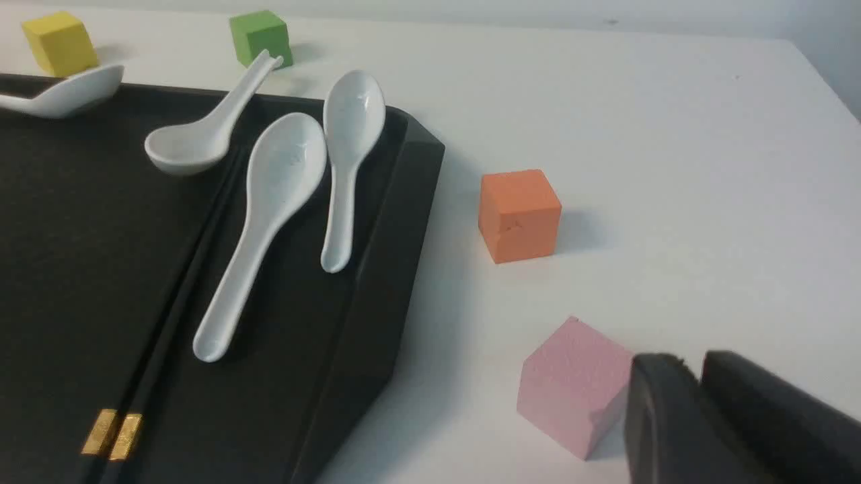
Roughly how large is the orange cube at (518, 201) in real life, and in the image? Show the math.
Actual span: about 4.5 cm
Edges: (515, 171), (525, 259)
Span in pixels = sqrt((525 - 515)^2 + (259 - 171)^2) = 89 px
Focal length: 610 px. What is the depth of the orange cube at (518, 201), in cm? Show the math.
Distance = focal length * actual span / span in pixels = 610 * 4.5 / 89 = 30.8 cm
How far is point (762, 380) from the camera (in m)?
0.101
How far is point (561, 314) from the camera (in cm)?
28.9
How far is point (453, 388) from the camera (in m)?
0.257
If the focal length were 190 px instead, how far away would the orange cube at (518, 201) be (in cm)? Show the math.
Distance = focal length * actual span / span in pixels = 190 * 4.5 / 89 = 9.6 cm
